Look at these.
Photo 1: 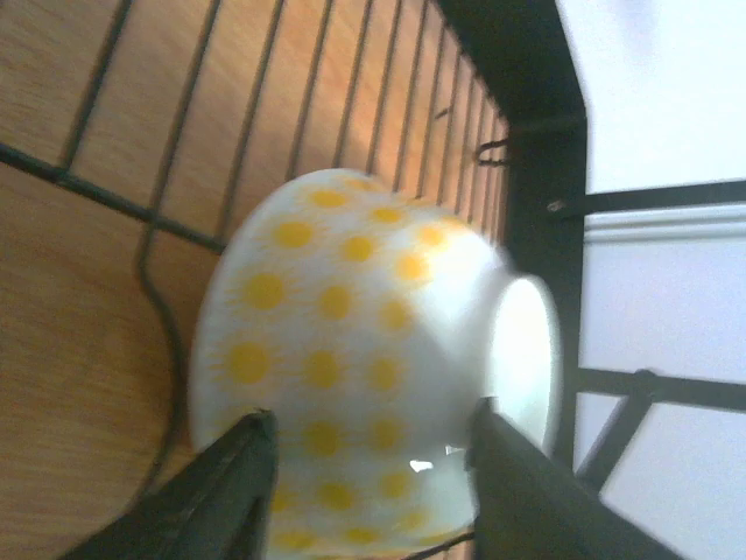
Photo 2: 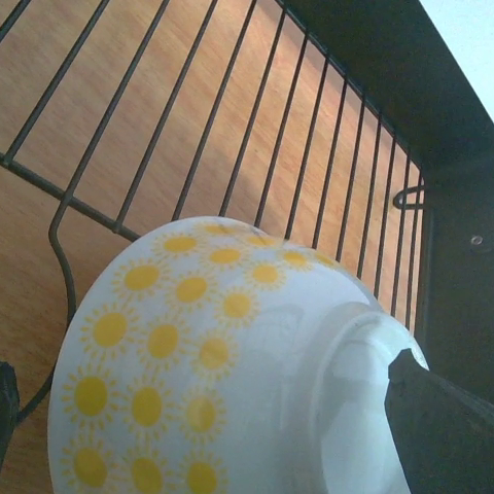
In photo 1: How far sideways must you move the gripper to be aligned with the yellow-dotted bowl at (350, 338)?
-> Left: 5 millimetres
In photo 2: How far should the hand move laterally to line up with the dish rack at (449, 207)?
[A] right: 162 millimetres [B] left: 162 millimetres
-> [A] right: 162 millimetres
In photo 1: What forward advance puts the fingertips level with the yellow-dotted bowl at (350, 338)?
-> 11 millimetres
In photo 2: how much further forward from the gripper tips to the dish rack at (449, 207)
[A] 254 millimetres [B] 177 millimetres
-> [B] 177 millimetres
